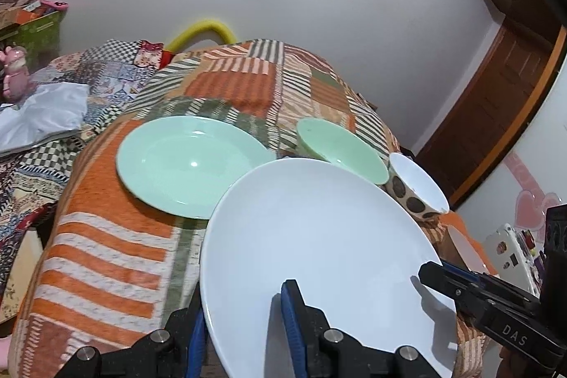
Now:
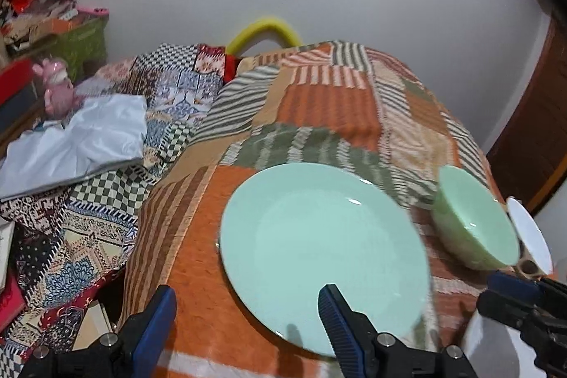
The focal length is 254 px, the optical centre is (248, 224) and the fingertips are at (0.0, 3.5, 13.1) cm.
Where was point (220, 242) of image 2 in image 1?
[118, 157]
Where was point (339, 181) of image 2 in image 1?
[213, 127]
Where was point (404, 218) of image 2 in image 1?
[269, 155]
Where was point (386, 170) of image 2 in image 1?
[265, 127]
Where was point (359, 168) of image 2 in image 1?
[239, 124]
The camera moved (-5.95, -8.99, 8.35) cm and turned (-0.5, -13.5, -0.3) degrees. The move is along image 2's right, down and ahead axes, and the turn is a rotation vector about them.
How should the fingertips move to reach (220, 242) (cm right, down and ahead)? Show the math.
Same point in image 1: (118, 157)
Lens distortion: too large to triangulate
Estimated depth ≈ 17.9 cm
Right of the camera = (x − centre x) × depth / focal length = (220 − 248) × 17.9 / 254 = -2.0 cm
Down from the camera = (y − centre y) × depth / focal length = (242 − 224) × 17.9 / 254 = 1.3 cm
Offset = (right, down, depth) − fingertips = (-2.0, 1.3, 17.9) − (0.0, 3.5, 13.1) = (-2.0, -2.2, 4.8) cm
Between the fingers? no
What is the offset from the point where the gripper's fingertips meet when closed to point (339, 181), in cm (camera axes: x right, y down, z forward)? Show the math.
Same point in image 1: (213, 127)
Lens distortion: too large to triangulate
Estimated depth ≈ 24.3 cm
Right of the camera ≈ 9.1 cm
Down from the camera ≈ -4.3 cm
Offset = (right, down, depth) − fingertips = (9.1, -4.3, 24.3) − (0.0, 3.5, 13.1) = (9.1, -7.8, 11.2) cm
Between the fingers? no
